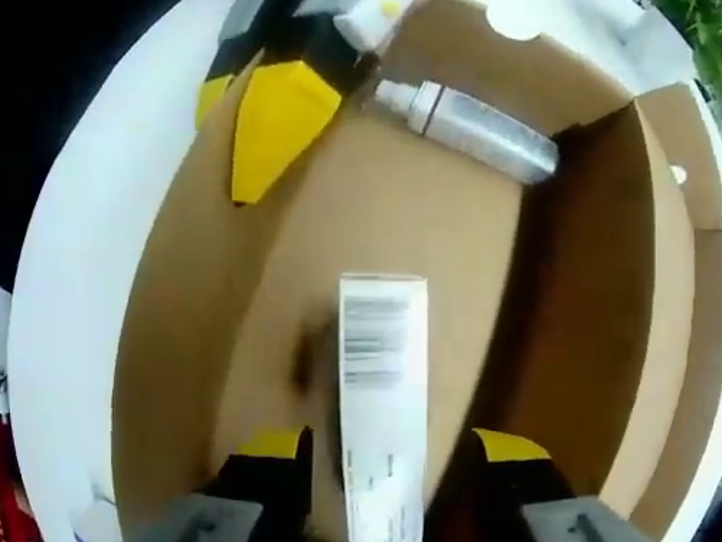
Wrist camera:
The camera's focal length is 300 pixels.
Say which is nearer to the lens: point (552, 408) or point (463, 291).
Point (552, 408)
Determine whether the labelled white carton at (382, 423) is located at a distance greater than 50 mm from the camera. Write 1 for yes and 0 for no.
1
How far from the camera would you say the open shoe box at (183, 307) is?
87 mm
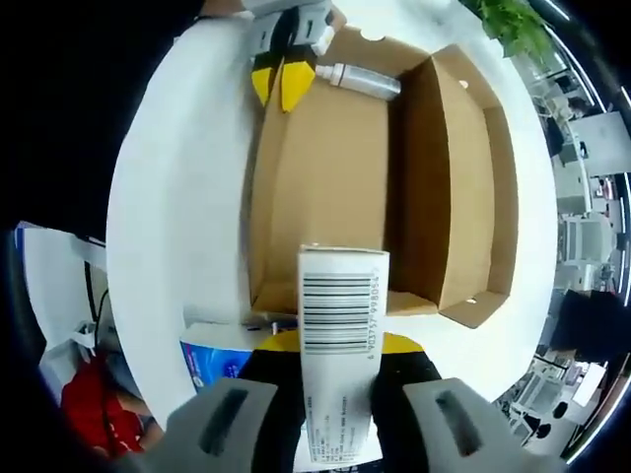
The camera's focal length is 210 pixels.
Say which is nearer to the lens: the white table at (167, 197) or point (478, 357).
The white table at (167, 197)
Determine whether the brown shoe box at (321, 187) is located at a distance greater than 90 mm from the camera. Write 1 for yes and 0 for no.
1
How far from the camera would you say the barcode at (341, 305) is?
61 mm
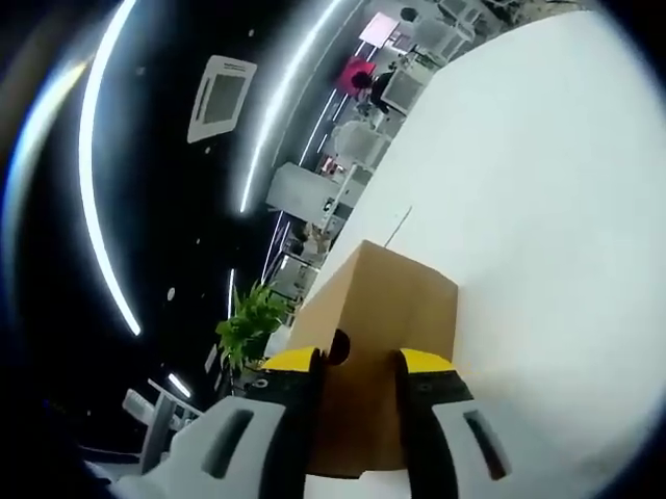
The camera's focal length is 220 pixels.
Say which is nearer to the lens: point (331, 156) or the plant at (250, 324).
The plant at (250, 324)
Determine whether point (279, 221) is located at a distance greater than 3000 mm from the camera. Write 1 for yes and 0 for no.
1
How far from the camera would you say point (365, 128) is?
2089 mm
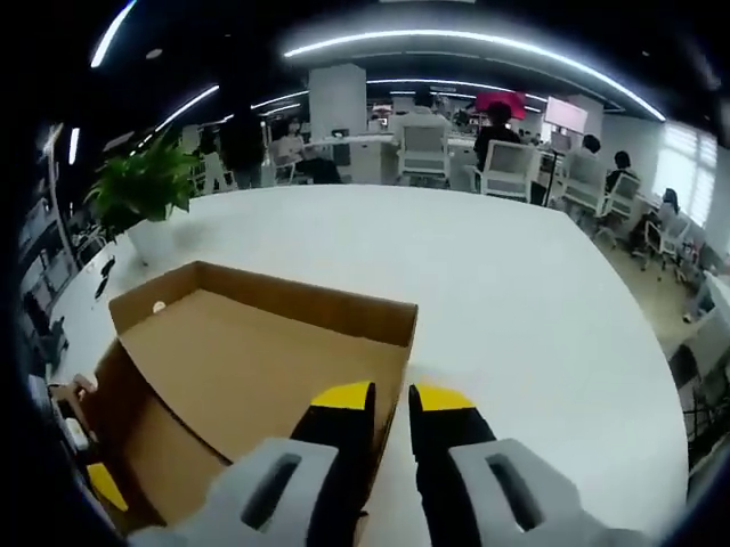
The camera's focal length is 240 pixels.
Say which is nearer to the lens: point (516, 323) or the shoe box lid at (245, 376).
The shoe box lid at (245, 376)
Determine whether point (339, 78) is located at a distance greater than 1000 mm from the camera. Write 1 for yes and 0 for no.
1
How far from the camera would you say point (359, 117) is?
3583 mm
